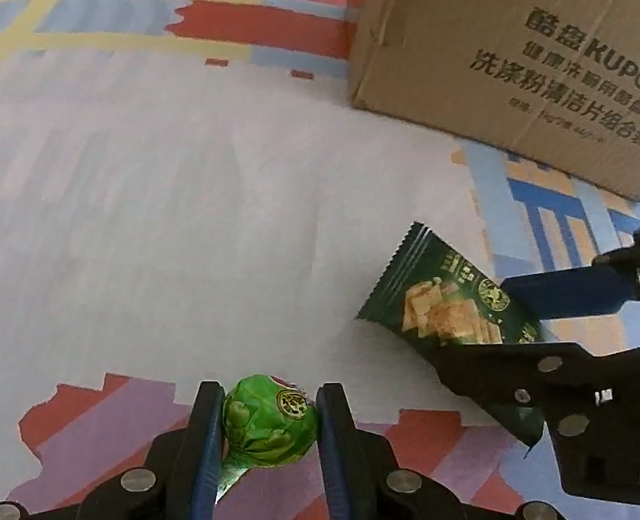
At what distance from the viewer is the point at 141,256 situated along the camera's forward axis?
0.535 feet

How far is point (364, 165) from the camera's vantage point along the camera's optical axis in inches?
8.54

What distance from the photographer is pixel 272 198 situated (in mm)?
192

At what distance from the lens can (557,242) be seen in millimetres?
224

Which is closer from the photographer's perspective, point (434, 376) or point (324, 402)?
point (324, 402)

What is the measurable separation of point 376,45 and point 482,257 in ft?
0.369

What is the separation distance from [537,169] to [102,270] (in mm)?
247

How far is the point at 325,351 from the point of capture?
160 millimetres

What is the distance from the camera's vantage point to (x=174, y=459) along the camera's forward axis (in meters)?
0.080

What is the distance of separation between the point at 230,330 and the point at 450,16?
0.169 meters

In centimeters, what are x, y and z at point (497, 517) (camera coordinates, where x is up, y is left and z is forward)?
(-4.7, -3.4, 7.0)

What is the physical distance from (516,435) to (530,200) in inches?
5.40

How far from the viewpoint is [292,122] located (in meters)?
0.222

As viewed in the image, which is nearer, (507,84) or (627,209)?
(507,84)

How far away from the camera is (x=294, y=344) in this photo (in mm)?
158

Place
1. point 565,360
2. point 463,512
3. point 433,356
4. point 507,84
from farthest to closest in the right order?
point 507,84 → point 433,356 → point 565,360 → point 463,512

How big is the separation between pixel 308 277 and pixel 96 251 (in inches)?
3.27

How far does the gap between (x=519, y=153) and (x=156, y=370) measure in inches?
9.15

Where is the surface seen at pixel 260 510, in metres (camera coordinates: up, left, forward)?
(-0.078, 0.017, 0.125)

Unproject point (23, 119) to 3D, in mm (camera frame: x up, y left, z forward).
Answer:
(75, 149, 188)

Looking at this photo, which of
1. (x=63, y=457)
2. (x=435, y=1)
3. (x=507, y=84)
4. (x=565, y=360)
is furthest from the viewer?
(x=507, y=84)

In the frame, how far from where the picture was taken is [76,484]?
0.114m
